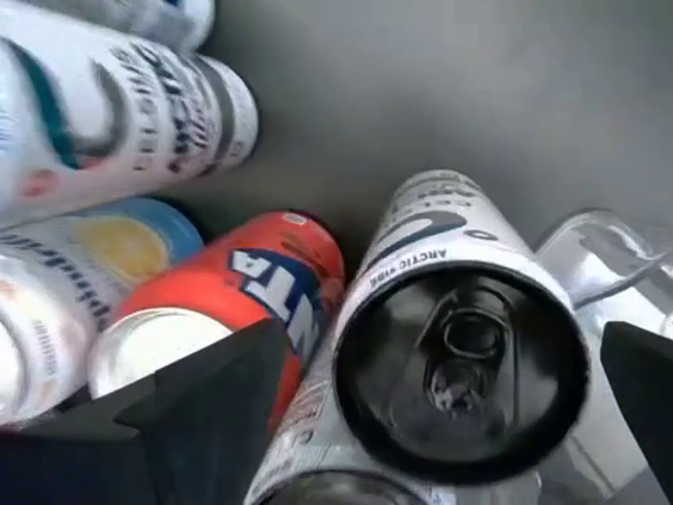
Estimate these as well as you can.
(1) Viewing this image upside down (turned, not mirrored), which side of the tall white can at <442, 349> is the red Fanta can at <255, 286> on, left or right?
Solution: right
(2) With x increasing rightward, is the step dx from the tall white can at <442, 349> to the image centre positive?
Solution: no
(3) If this scene were split into depth-ordered layers for compositing, would the layer for the tall white can at <442, 349> sit below the layer for the blue-and-silver can at <86, 260>?
Solution: no
(4) If this photo were flipped top-to-bottom, would the red Fanta can at <255, 286> appear to the left or right of the blue-and-silver can at <86, 260>?
Solution: right
(5) Sorting by position in the frame with the highest in the image listed first, which of the blue-and-silver can at <86, 260> or the tall white can at <442, 349> comes first?
Solution: the blue-and-silver can
